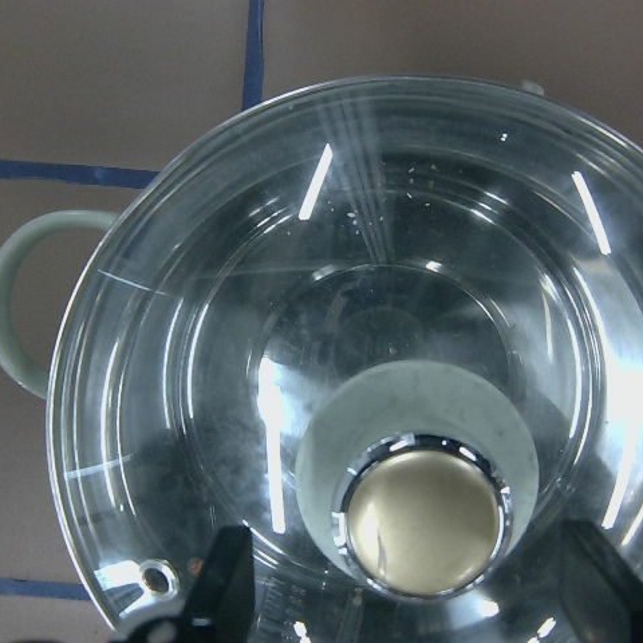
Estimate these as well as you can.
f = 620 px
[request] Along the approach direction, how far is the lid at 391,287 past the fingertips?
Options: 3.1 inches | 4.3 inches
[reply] 4.3 inches
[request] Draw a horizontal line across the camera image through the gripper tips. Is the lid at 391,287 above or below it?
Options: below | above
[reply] above
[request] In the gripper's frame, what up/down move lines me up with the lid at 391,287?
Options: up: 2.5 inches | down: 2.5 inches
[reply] up: 2.5 inches
